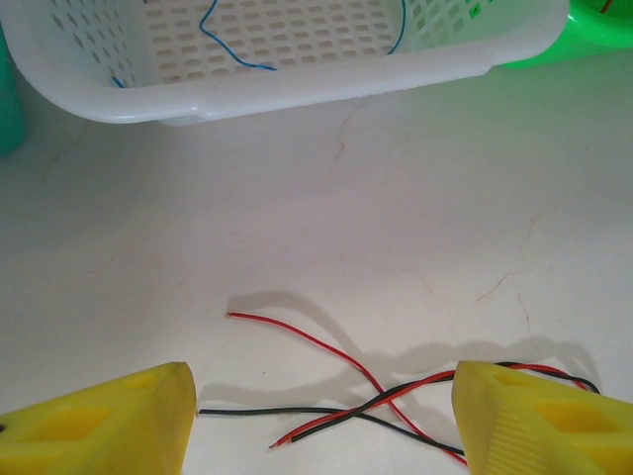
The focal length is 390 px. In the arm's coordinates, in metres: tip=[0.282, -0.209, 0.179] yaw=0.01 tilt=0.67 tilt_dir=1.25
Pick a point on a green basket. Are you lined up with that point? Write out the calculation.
Green basket: at (591, 32)
Where the gripper would land if lowered vertically: (260, 335)
Offset right in the image ≈ 0.176 m
Offset up in the image ≈ 0.169 m
Image right, in the arm's axes = (cos(yaw), sin(yaw)) = (cos(0.01), sin(0.01)) = (1.000, 0.010)
Image up, in the arm's axes = (-sin(yaw), cos(yaw)) = (-0.010, 1.000)
Move = offset right · image right + offset up · image up = 0.176 · (1.000, 0.010) + 0.169 · (-0.010, 1.000) = (0.174, 0.171) m
New position = tip + move = (0.282, -0.209) + (0.174, 0.171) = (0.456, -0.038) m
Distance to move = √(0.174² + 0.171²) = 0.244 m
Lined up (within 0.02 m)? 0.244 ≥ 0.02, so no
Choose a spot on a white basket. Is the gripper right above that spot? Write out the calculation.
White basket: at (326, 47)
Where the gripper would land if lowered vertically: (260, 335)
Offset right in the image ≈ 0.044 m
Offset up in the image ≈ 0.205 m
Image right, in the arm's axes = (cos(yaw), sin(yaw)) = (cos(0.01), sin(0.01)) = (1.000, 0.010)
Image up, in the arm's axes = (-sin(yaw), cos(yaw)) = (-0.010, 1.000)
Move = offset right · image right + offset up · image up = 0.044 · (1.000, 0.010) + 0.205 · (-0.010, 1.000) = (0.042, 0.205) m
New position = tip + move = (0.282, -0.209) + (0.042, 0.205) = (0.324, -0.004) m
Distance to move = √(0.042² + 0.205²) = 0.209 m
Lined up (within 0.02 m)? 0.209 ≥ 0.02, so no
